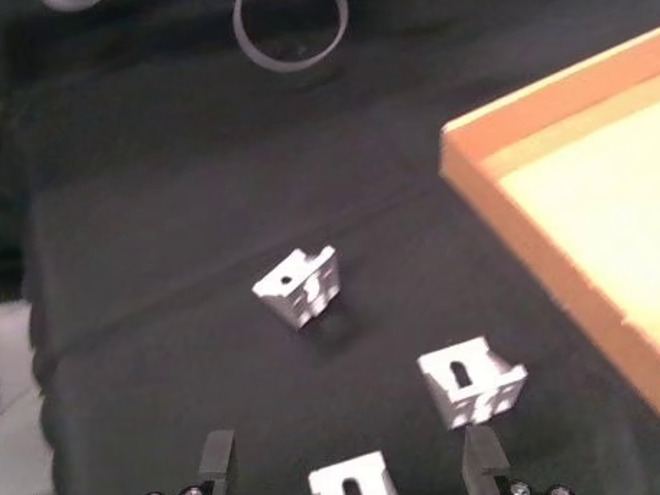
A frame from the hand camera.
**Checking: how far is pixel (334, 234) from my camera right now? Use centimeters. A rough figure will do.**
36 centimeters or so.

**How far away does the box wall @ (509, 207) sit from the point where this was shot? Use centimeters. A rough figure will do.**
It's about 32 centimeters away.

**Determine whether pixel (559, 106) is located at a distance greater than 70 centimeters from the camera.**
No.

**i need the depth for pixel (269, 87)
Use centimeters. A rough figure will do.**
It's about 45 centimeters away.

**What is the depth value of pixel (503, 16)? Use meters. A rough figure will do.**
Its depth is about 0.47 meters.

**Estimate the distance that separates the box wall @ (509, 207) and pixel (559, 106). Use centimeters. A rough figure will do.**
About 11 centimeters apart.

